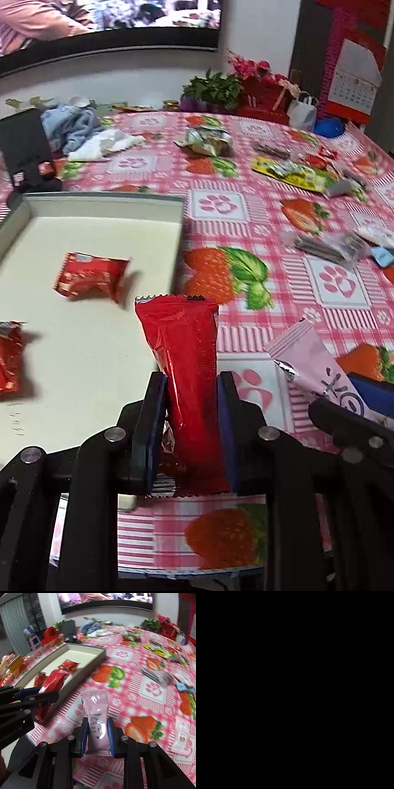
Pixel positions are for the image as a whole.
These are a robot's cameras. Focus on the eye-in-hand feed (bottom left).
> I need to know: is the spot at pixel [149, 673] over 60 centimetres from the camera? Reply YES or NO.
NO
> Depth-wise, the spot at pixel [127, 672] or the spot at pixel [93, 729]: which comes first?
the spot at pixel [93, 729]
> What depth does the camera see the pale pink snack packet at [95, 712] at? Give it in cm. Roughly is fine.
12 centimetres
> does the spot at pixel [47, 628] sit further than 90 centimetres away from the lens
Reply YES or NO.
YES
> So how far away from us is the spot at pixel [73, 722] in this picture? Give it in cm. Roughly is fine.
18 centimetres
